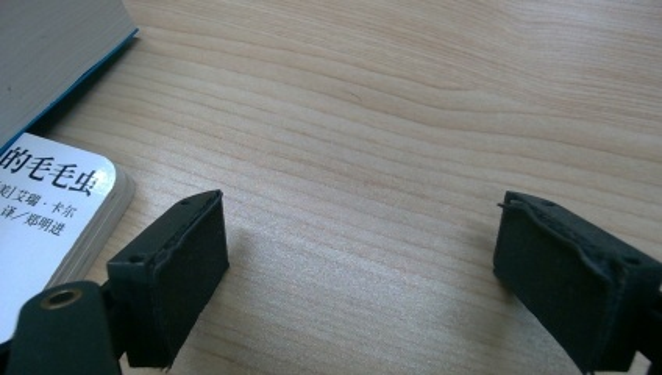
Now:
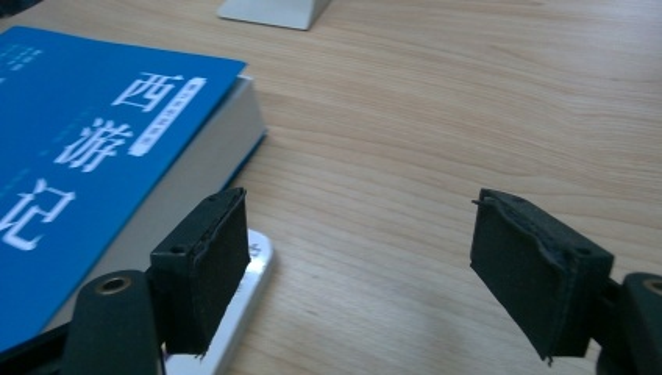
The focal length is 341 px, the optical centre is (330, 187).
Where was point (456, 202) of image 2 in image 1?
[374, 120]
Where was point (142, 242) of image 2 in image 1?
out of view
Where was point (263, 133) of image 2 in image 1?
[133, 34]
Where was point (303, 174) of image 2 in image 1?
[182, 86]
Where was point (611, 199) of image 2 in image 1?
[554, 117]
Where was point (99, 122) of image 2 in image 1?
out of view
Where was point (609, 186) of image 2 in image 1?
[554, 103]
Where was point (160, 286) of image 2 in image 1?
on the gripper
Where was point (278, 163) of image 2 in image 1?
[151, 73]
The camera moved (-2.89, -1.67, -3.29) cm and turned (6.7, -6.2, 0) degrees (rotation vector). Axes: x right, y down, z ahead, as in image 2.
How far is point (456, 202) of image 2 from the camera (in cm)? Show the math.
Same point in image 1: (374, 120)
Lens distortion: small
Without the rotation = (374, 120) rotated by (-6.7, 6.2, 0) degrees = (411, 160)
Parallax in x = 411 - 456 = -45 px
Pixels from centre = 411 - 330 = 81 px
Depth = (focal length * move right - pixels from centre * move ahead) / parallax = (341 * (-2.89) - 81 * (-3.29)) / (-45) = (-985.49 - (-266.49)) / (-45) = -719 / (-45) = 16.0 cm
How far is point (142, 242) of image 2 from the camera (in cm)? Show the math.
Same point in image 1: out of view, so can't triangulate
Depth: about 12.3 cm
